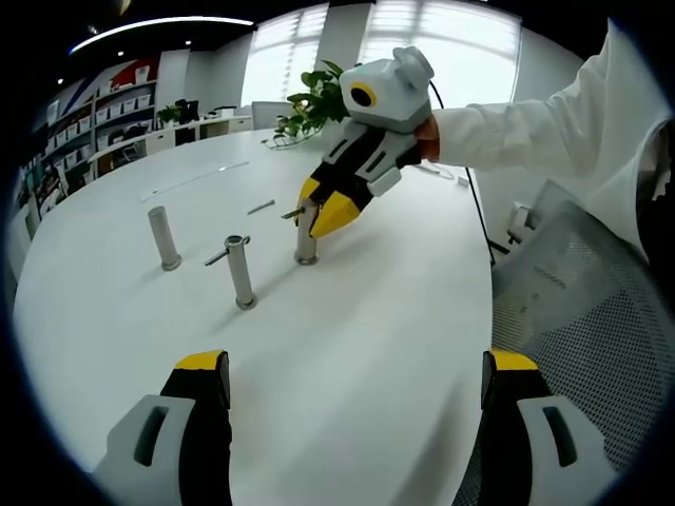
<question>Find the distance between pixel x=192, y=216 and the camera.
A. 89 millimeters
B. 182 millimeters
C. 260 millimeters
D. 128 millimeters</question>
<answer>C</answer>
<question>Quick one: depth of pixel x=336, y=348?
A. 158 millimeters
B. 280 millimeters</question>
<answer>A</answer>
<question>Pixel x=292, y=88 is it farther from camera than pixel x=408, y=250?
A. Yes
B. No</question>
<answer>A</answer>
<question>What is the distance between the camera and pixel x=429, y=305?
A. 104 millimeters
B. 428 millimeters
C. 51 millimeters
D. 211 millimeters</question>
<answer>D</answer>
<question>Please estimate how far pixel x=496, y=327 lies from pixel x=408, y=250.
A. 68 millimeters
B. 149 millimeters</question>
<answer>B</answer>
